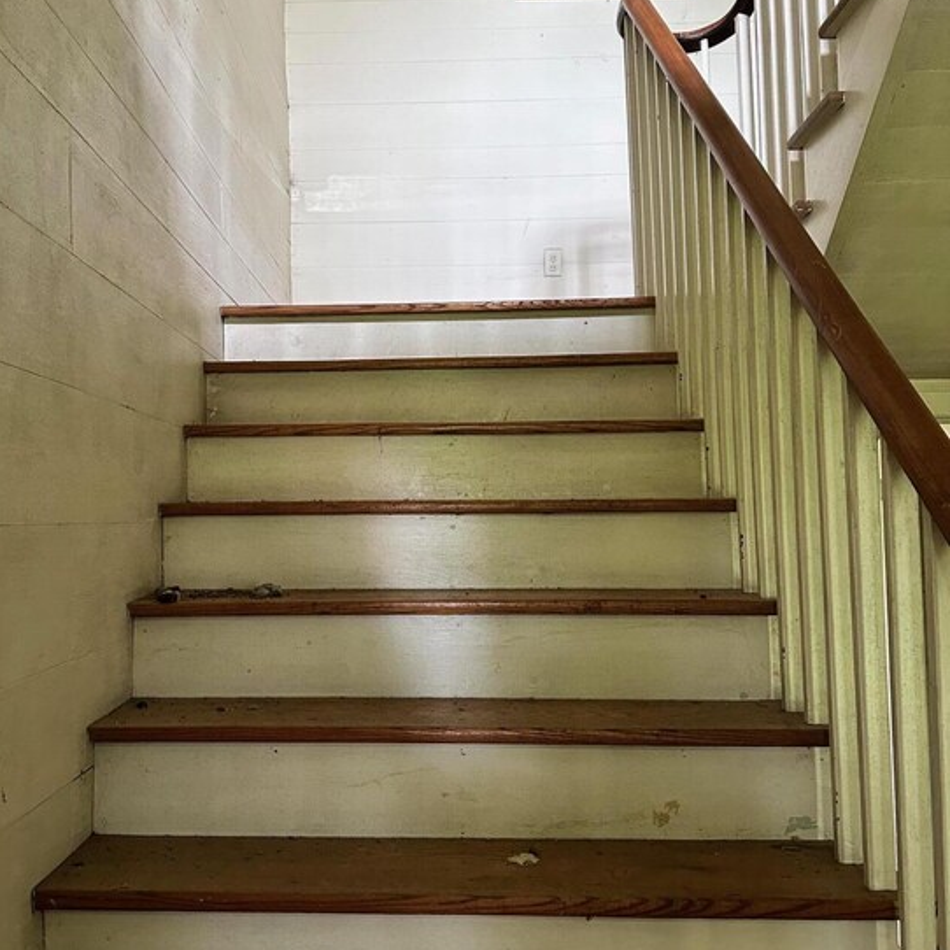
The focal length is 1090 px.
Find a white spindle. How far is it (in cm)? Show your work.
Position in the image: (838, 614)
Edge pixels: (821, 344), (852, 863)
Size in pixels = √((852 − 821)² + (863 − 344)²) = 520 px
Actual size ≈ 73.3 cm
Distance from the camera = focal length × actual size / size in pixels = 1090 × 73.3 / 520 = 153.6 cm
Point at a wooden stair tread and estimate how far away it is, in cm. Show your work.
Position in the image: (463, 877)
Edge pixels: (49, 877), (891, 898)
Size in pixels = √((891 − 49)² + (898 − 877)²) = 842 px
Actual size ≈ 115.0 cm
Distance from the camera = focal length × actual size / size in pixels = 1090 × 115.0 / 842 = 148.9 cm
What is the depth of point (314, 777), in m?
1.638
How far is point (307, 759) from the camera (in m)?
1.636
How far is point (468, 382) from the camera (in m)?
2.368
